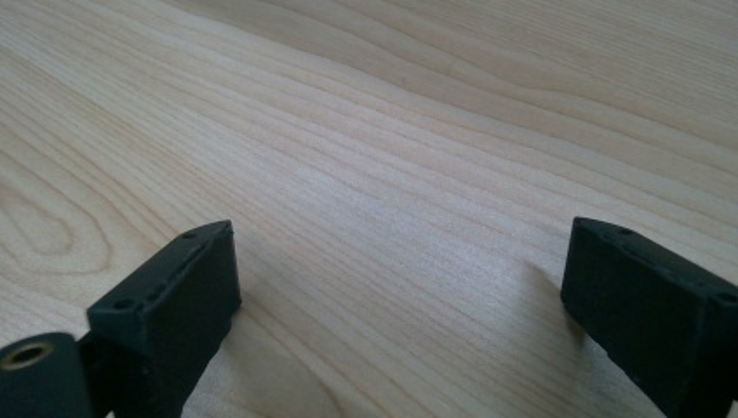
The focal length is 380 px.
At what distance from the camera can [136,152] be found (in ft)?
0.402

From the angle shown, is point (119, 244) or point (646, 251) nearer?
point (646, 251)

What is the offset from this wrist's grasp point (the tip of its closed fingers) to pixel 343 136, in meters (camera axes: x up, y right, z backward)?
(0.030, -0.017, -0.013)

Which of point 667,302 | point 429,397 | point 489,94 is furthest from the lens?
point 489,94

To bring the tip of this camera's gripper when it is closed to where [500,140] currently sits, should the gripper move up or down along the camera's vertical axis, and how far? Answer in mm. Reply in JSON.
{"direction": "up", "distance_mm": 29}

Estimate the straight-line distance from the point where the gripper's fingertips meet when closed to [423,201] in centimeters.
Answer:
1.2

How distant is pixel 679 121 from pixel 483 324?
10.3cm

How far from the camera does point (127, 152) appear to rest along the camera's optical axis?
0.122 metres

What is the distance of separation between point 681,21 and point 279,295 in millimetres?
188

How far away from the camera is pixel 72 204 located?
0.372 feet

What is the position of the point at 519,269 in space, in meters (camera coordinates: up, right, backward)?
(-0.017, 0.042, -0.104)

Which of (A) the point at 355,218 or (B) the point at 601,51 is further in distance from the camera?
(B) the point at 601,51

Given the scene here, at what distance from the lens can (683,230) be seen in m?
0.110

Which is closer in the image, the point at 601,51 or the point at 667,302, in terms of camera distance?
the point at 667,302

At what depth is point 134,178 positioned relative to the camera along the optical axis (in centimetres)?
11.8

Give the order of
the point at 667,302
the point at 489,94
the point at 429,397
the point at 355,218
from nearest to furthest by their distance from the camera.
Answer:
the point at 667,302 → the point at 429,397 → the point at 355,218 → the point at 489,94

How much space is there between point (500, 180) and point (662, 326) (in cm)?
6.3

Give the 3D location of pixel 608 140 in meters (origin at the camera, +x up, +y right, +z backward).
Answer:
(0.023, 0.080, -0.125)

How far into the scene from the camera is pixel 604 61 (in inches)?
5.61

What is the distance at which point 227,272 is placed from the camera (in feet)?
0.262

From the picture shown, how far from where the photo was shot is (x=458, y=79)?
5.43 inches

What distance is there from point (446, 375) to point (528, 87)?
103mm

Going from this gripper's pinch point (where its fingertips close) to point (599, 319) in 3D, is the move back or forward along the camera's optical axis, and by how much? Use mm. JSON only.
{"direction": "back", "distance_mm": 36}

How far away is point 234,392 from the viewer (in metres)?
0.089

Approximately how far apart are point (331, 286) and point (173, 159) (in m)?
0.067

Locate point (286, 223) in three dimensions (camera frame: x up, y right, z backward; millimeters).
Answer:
(-4, -24, -110)

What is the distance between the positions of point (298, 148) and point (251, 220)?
0.093 ft
